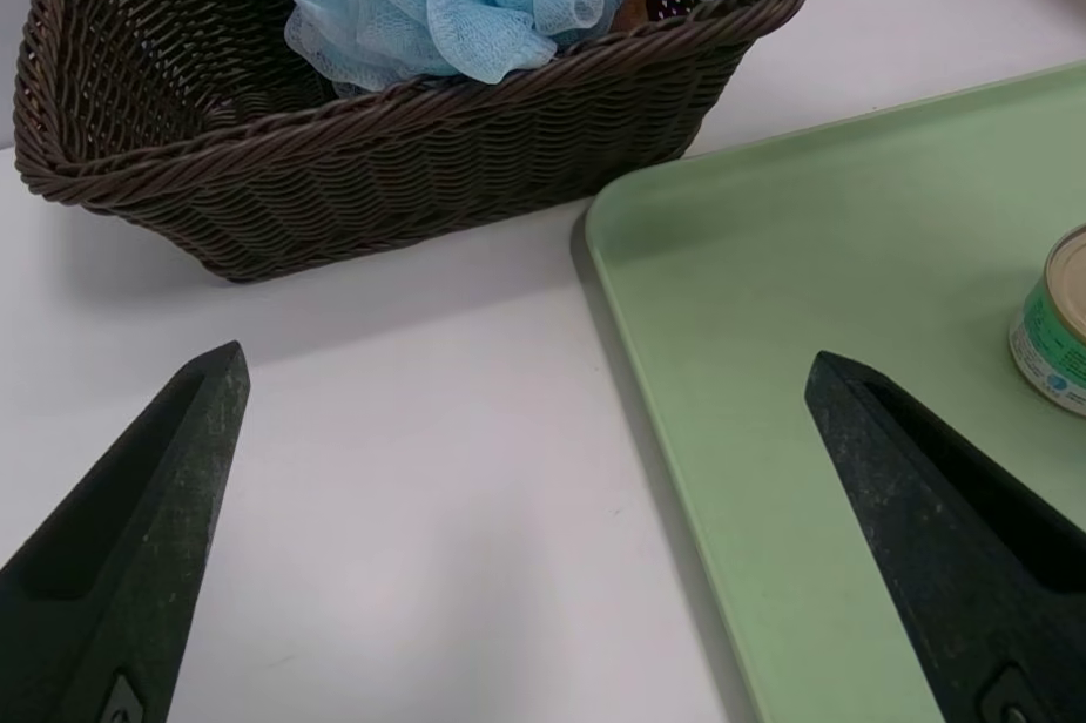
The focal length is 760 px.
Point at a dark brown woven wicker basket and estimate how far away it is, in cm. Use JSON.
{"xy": [242, 153], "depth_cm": 25.6}
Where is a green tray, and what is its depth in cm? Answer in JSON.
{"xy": [852, 237], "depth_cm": 31.5}
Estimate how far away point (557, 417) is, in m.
0.295
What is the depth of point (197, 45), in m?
0.399
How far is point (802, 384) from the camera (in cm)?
28.4
